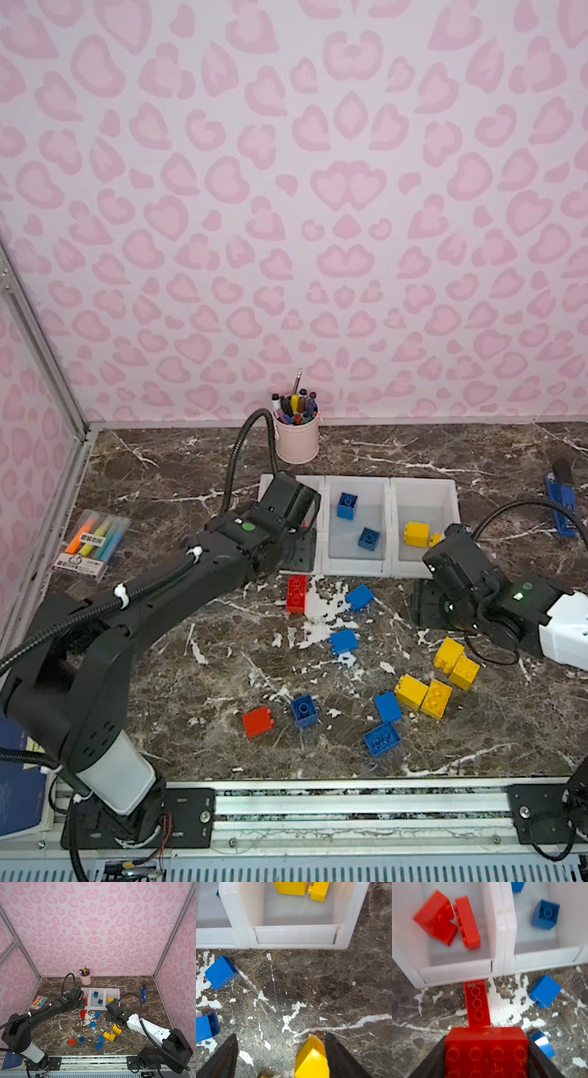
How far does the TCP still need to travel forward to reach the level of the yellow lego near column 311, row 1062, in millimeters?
20mm forward.
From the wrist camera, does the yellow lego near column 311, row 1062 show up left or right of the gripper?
The yellow lego near column 311, row 1062? right.
